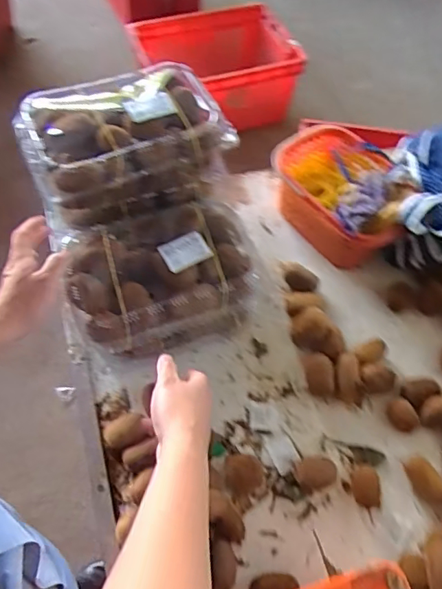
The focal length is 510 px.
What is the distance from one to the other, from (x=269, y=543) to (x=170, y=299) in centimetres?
34.8

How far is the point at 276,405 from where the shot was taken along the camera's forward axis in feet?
2.545

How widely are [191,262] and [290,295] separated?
0.244m

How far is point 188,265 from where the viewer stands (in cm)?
67.7

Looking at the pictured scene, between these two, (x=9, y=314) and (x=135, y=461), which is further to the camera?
(x=135, y=461)

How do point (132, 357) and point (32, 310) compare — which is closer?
point (32, 310)

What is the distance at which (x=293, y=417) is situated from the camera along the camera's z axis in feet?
2.513

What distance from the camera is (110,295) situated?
0.679m

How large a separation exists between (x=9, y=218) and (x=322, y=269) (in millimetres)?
1798

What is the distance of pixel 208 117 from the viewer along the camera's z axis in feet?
2.327

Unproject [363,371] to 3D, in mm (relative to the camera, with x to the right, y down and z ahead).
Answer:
(214, 116, 767)

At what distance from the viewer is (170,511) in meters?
0.420

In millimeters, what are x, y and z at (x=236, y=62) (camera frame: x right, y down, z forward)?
(80, -1172, 2552)

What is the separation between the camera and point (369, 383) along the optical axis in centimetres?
76.8

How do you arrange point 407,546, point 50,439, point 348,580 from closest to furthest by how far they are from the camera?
point 348,580 → point 407,546 → point 50,439

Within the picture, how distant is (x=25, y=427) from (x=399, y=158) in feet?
4.351

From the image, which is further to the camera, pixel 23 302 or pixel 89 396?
pixel 89 396

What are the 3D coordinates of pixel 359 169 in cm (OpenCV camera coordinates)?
(25.1, -22.7, 91.9)

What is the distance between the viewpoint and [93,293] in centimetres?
67.2

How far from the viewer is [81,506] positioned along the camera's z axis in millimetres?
1515

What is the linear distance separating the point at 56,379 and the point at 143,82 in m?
1.174

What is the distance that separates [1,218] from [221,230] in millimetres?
1803

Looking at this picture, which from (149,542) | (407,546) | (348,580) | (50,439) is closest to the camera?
(149,542)
